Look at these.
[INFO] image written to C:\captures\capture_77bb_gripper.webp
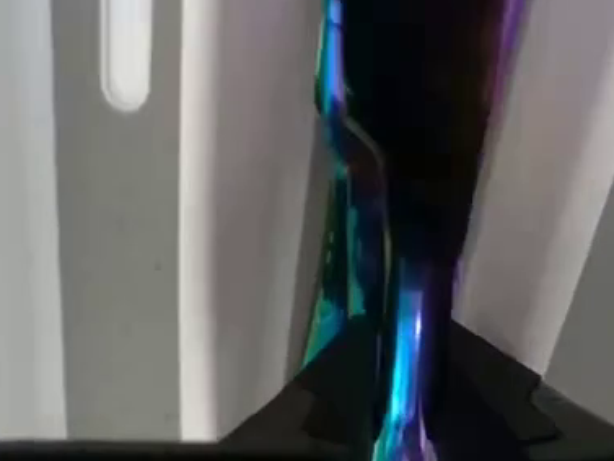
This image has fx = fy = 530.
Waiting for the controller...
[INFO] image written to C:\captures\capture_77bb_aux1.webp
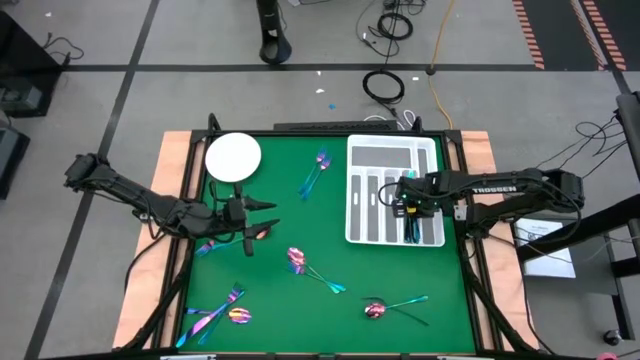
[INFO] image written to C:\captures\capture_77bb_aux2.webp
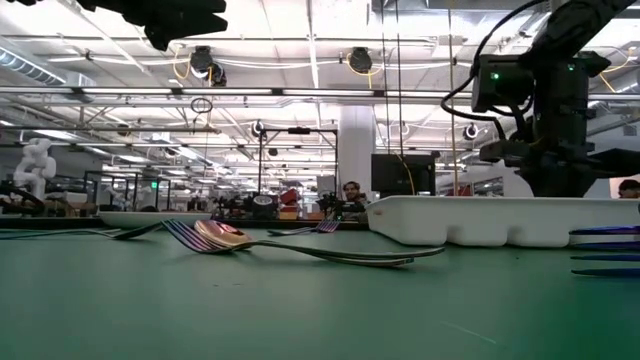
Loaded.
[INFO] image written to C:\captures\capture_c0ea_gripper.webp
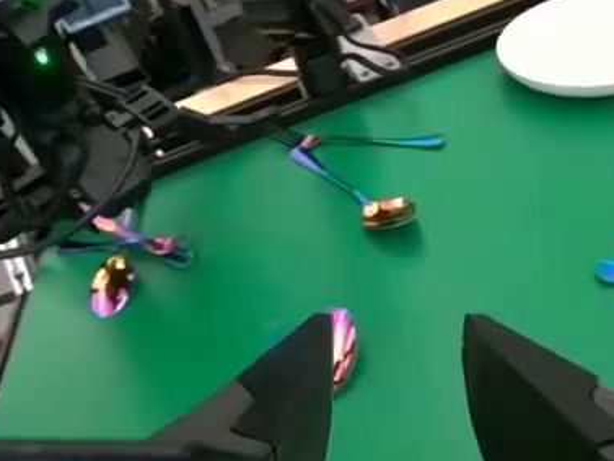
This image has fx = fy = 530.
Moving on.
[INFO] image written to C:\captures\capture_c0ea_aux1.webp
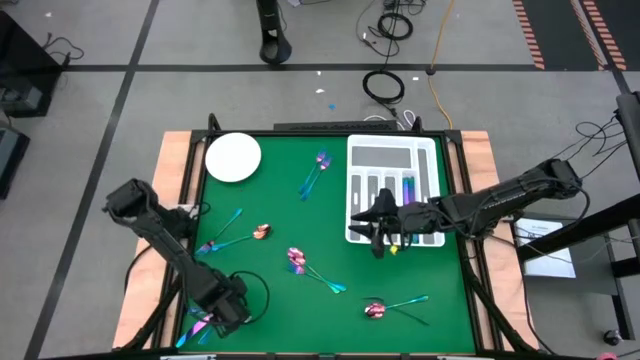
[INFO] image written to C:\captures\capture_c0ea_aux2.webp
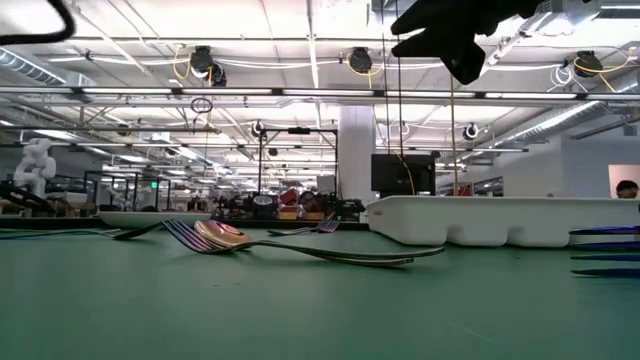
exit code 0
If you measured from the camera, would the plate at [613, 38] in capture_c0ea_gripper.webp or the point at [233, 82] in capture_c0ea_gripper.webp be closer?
the plate at [613, 38] in capture_c0ea_gripper.webp
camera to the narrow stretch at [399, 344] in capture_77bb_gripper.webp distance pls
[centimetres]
9.3 cm
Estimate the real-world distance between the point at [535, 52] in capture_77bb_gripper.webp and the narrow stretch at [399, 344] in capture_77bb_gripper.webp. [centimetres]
6.7 cm
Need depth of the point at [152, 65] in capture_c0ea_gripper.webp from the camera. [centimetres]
275.3 cm
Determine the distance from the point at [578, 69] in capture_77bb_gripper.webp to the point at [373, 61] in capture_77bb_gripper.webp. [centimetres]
4.4 cm
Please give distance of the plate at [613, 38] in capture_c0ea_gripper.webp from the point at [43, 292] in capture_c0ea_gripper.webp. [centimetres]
61.6 cm
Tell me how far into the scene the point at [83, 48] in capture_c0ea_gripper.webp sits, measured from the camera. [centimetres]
254.6 cm
